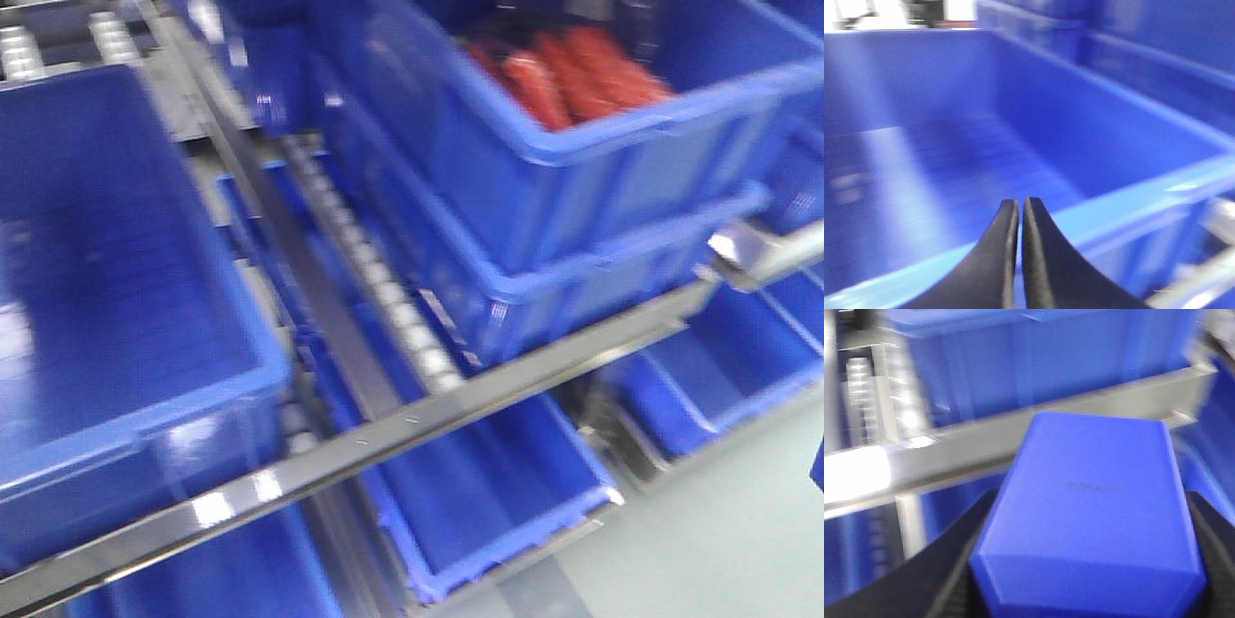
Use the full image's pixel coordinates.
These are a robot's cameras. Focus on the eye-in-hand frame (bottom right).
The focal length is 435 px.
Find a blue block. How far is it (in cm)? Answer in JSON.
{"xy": [1094, 472], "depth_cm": 10.7}
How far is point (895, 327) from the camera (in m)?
0.405
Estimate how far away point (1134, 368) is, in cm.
57.3
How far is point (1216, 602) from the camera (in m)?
0.080
